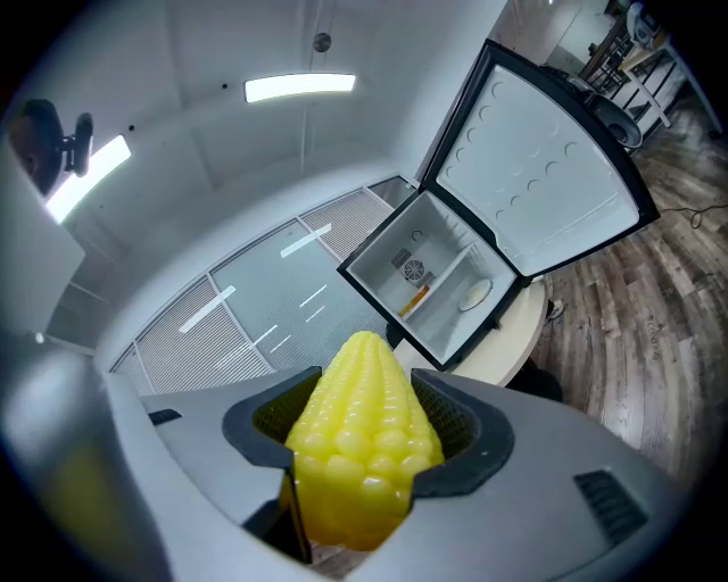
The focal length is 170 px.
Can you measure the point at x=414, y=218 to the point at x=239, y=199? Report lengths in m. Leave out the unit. 2.21
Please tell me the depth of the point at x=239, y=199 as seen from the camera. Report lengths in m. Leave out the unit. 1.70
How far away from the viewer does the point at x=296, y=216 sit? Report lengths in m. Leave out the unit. 1.77
